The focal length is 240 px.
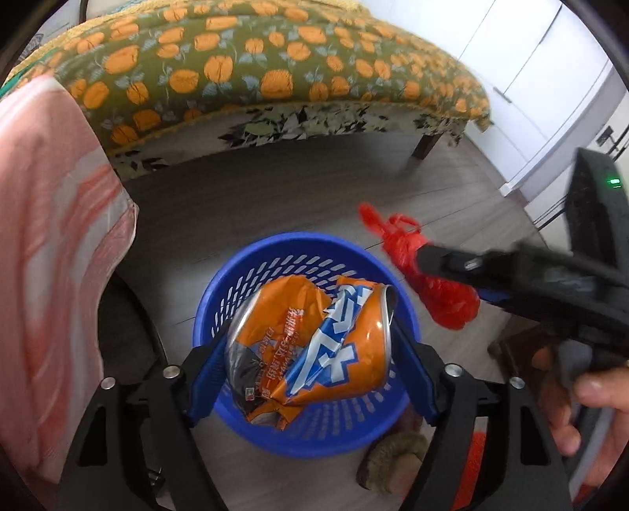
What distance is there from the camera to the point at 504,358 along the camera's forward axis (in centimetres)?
59.0

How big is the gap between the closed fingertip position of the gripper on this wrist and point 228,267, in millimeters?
148

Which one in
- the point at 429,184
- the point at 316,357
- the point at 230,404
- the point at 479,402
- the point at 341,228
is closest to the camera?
the point at 479,402

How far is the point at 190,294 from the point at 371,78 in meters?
0.552

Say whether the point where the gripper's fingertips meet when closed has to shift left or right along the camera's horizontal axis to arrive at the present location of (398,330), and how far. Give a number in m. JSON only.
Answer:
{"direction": "right", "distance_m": 0.036}

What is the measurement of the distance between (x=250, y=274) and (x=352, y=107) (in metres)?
0.459

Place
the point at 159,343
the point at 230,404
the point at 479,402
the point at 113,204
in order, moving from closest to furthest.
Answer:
1. the point at 479,402
2. the point at 230,404
3. the point at 113,204
4. the point at 159,343

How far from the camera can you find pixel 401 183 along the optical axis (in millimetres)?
793

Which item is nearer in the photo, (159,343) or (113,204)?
(113,204)

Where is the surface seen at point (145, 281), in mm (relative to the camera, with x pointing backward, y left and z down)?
(-437, 370, 37)

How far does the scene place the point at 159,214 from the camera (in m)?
0.511

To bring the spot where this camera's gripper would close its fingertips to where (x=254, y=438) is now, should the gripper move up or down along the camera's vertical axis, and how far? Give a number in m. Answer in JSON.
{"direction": "down", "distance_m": 0.125}

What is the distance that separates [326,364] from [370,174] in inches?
30.84

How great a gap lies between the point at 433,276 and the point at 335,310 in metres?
0.061

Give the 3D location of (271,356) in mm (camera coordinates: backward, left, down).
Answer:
(-95, 17, 38)

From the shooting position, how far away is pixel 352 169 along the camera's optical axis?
0.752m

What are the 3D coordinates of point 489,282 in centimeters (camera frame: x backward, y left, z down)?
(-8.4, -7.6, 0.8)

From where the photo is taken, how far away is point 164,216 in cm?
51.2

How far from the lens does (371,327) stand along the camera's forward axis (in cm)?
9.3

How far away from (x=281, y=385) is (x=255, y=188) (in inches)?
23.75

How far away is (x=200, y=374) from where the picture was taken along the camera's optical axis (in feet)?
0.236

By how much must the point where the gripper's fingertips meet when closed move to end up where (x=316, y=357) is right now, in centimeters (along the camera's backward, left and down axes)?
(4.0, -0.1, 0.2)

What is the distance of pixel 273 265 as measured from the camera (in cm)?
30.8

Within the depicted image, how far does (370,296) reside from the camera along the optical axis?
0.105m

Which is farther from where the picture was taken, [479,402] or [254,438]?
[254,438]

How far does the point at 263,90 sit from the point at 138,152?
10.13 inches

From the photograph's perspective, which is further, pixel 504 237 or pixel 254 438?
pixel 504 237
